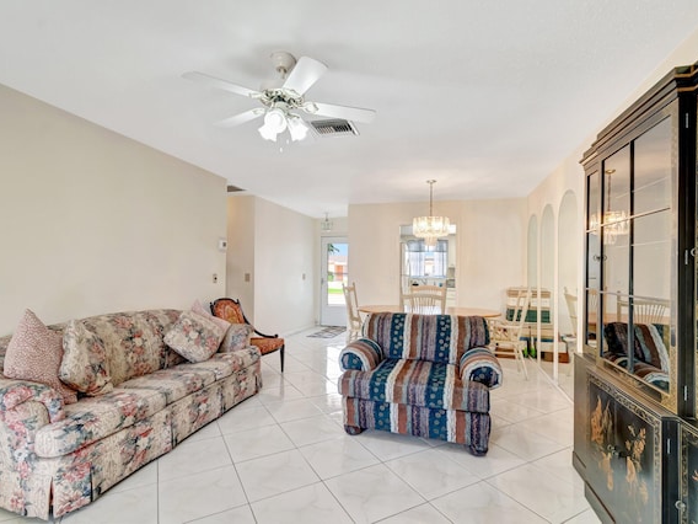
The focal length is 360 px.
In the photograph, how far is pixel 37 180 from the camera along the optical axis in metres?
2.49

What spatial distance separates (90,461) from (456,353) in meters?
2.63

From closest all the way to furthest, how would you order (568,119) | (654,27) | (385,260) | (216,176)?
(654,27)
(568,119)
(216,176)
(385,260)

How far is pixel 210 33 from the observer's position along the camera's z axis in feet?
5.75

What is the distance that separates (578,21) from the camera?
1.69m

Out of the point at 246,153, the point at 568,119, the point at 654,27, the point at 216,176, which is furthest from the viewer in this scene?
the point at 216,176

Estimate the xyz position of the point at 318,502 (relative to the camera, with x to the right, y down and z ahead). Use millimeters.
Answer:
(-169, 1340, 1982)

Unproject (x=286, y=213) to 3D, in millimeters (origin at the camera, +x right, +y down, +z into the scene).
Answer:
(-1185, -922, 6742)

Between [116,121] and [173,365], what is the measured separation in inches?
83.9

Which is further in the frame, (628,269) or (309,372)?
(309,372)

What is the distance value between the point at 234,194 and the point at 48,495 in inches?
176

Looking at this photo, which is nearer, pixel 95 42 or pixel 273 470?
pixel 95 42

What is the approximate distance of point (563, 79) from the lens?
7.22 feet

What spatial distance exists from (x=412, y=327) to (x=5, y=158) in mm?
3276

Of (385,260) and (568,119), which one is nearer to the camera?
(568,119)

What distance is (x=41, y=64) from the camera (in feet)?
6.67

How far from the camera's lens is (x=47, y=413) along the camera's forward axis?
1839 mm

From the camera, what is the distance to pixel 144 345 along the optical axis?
9.75 ft

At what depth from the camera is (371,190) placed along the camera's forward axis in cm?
525

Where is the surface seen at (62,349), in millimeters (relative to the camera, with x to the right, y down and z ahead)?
(-1809, 554, 2200)

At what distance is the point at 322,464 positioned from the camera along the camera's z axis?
237 centimetres

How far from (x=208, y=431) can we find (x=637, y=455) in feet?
8.94

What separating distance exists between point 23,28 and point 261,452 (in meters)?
2.80
